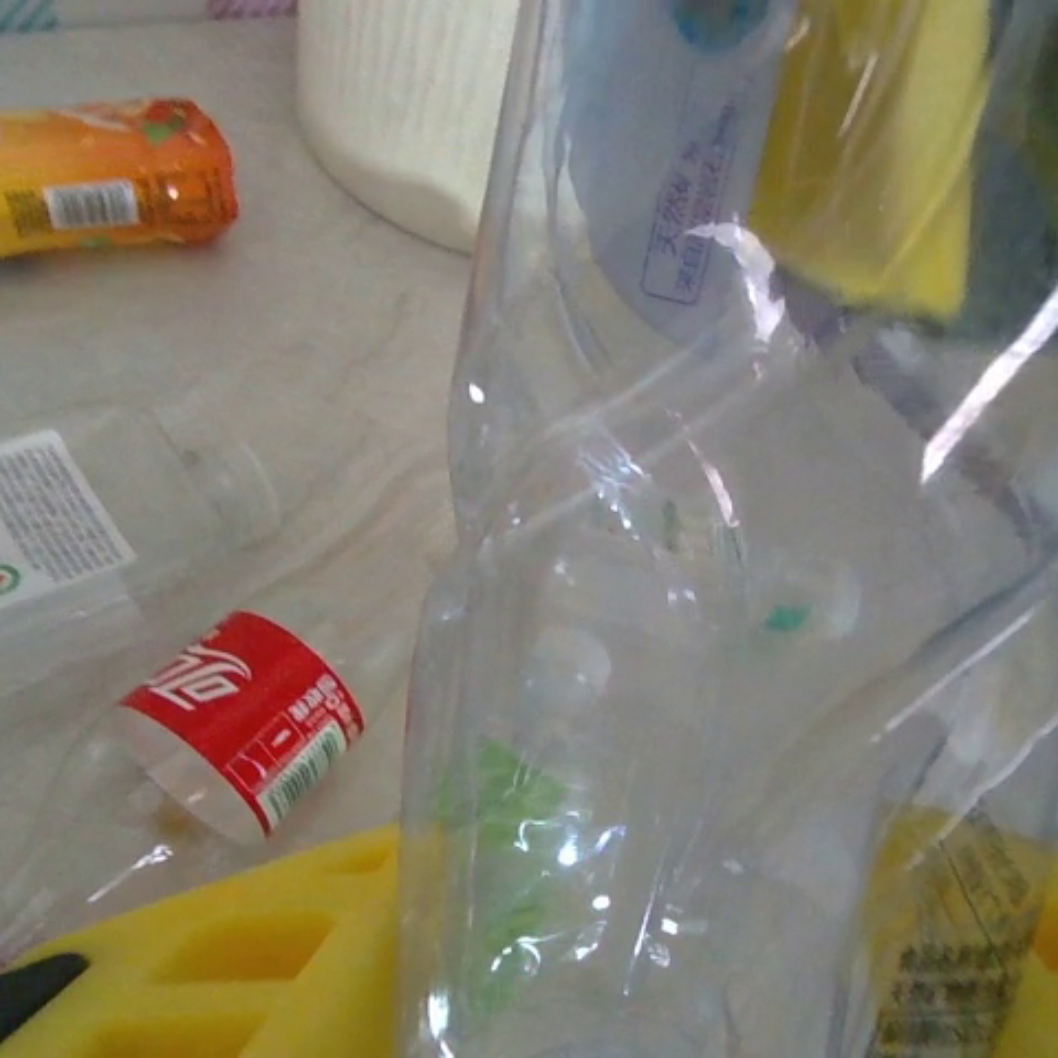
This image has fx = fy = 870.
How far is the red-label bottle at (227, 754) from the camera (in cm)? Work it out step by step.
Physical size ~ 5.7 cm
Edges: (155, 677), (284, 816)
Size in pixels = sqrt((284 - 155)**2 + (816 - 677)**2) = 190 px
Depth = focal length * physical size / size in pixels = 870 * 5.7 / 190 = 26.1 cm
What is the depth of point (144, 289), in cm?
40.4
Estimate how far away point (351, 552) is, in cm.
37.1
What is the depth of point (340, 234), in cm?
47.7
